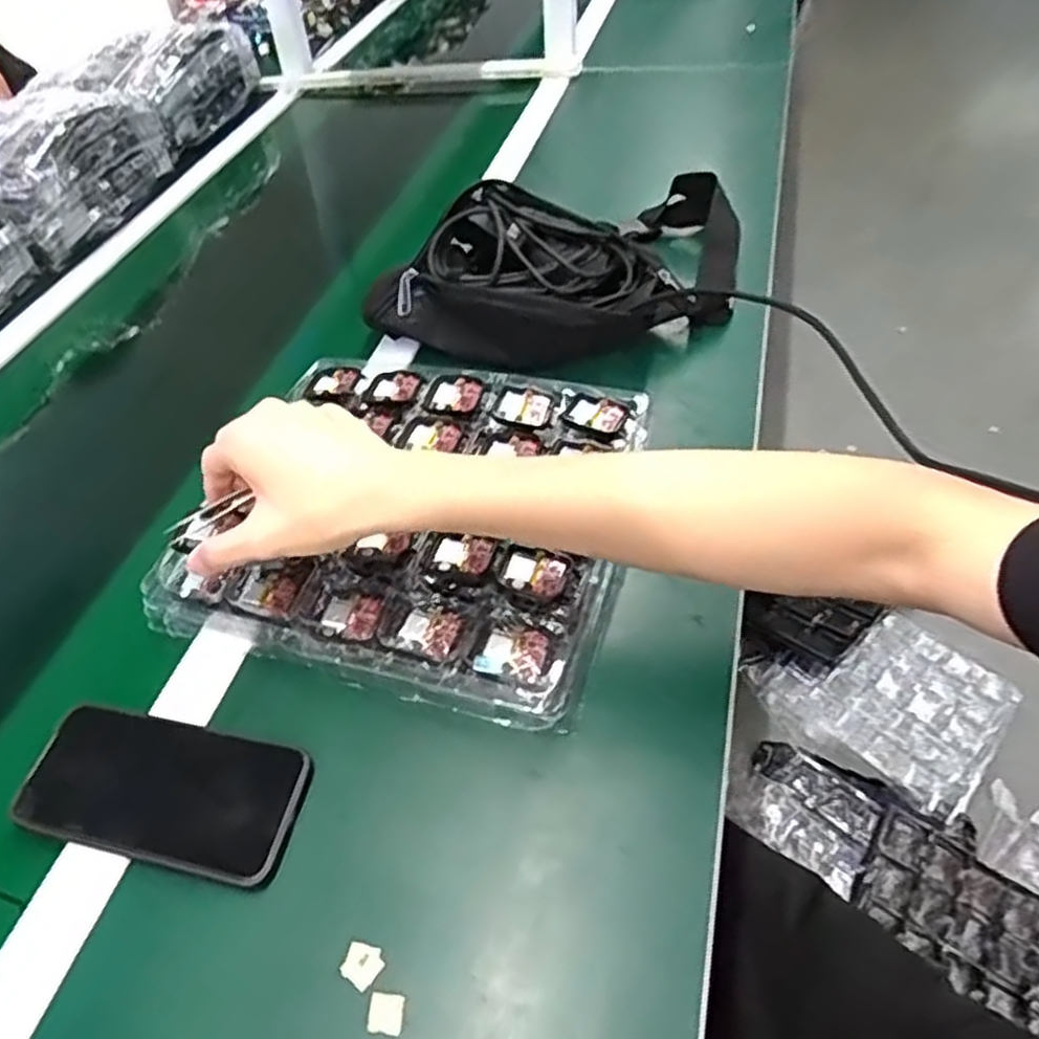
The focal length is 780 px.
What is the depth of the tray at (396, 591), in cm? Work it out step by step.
Edge pixels: (167, 530), (600, 643)
Actual size ~ 31.2 cm
Apparent size = sqrt((600 - 167)**2 + (643 - 530)**2) = 448 px
Depth = focal length * actual size / apparent size = 780 * 31.2 / 448 = 54.3 cm
